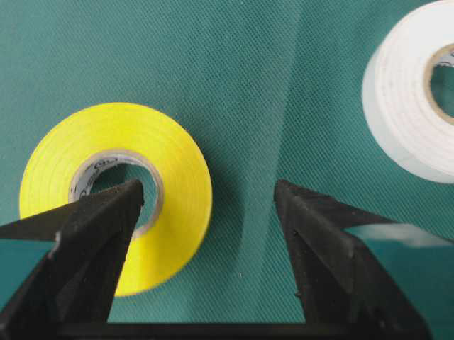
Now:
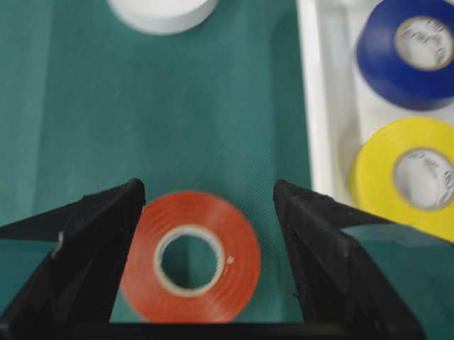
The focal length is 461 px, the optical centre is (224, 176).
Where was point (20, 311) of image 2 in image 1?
on the gripper
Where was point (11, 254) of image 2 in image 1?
on the gripper
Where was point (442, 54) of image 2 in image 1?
out of view
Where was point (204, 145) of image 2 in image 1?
out of view
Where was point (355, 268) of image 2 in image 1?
on the gripper
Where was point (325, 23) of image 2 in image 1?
out of view
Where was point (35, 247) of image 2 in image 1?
on the gripper
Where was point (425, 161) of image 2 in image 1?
out of view
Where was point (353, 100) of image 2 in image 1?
out of view
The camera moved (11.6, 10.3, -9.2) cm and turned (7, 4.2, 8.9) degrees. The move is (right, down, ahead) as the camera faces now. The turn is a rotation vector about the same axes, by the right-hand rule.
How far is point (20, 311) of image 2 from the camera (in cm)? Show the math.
Match in image 1: it moves with the camera, so can't triangulate
Depth by eye ≈ 7.7 cm
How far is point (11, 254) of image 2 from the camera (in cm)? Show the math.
Match in image 1: it moves with the camera, so can't triangulate
Depth by eye ≈ 8.6 cm
